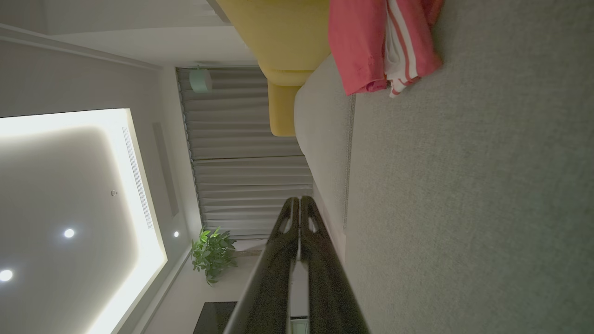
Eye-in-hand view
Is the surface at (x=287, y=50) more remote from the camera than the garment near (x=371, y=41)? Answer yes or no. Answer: yes
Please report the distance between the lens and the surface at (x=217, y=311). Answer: The surface at (x=217, y=311) sits about 266.8 cm away.
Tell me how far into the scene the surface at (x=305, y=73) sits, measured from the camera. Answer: About 154.4 cm.
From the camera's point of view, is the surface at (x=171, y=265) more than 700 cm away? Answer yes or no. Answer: no
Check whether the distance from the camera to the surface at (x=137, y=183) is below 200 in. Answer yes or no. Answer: yes
